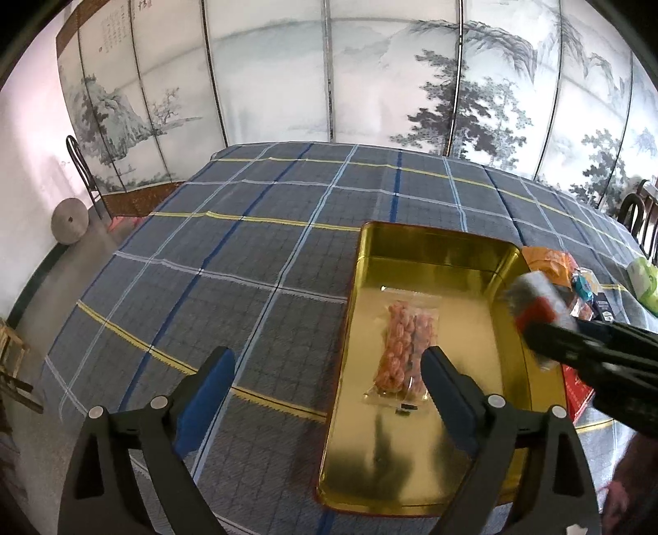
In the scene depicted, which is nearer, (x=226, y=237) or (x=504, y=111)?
(x=226, y=237)

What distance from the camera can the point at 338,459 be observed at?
14.6 cm

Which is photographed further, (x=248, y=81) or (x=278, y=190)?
(x=248, y=81)

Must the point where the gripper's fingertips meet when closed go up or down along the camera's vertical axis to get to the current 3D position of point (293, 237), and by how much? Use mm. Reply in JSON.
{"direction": "up", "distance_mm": 87}

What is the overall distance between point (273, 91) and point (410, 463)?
1168 millimetres

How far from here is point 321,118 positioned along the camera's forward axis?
90.2cm

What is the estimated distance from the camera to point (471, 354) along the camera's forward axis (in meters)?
0.192

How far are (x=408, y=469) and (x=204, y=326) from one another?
21.7cm

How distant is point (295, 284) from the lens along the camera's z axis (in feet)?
0.841

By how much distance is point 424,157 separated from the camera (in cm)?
49.0

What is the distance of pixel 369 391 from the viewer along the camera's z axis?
180 mm

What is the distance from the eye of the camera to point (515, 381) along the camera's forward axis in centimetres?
16.8

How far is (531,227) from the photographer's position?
0.316 m

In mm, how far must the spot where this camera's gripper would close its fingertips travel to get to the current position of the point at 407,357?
79

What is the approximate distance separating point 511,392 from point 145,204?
2022 millimetres

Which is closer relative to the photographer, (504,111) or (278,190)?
(278,190)

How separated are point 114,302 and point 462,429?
14.78 inches

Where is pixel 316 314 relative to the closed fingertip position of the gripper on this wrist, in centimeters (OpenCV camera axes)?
(-1.0, -0.3, 10.1)

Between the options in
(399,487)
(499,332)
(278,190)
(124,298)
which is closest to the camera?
(399,487)

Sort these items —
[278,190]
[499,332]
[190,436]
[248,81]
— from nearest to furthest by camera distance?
1. [190,436]
2. [499,332]
3. [278,190]
4. [248,81]

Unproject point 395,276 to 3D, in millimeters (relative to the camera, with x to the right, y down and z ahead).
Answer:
(70, -4, 257)

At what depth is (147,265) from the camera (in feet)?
0.951

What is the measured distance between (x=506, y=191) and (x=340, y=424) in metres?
0.508

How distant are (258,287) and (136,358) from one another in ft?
0.517

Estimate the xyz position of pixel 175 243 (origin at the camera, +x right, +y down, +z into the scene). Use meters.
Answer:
(-0.221, -0.053, 0.317)

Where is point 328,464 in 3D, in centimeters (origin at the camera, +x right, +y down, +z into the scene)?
(0.1, 12.9, 14.3)

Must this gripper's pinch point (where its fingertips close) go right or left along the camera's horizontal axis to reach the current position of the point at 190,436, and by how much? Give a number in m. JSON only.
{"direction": "left", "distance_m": 0.044}
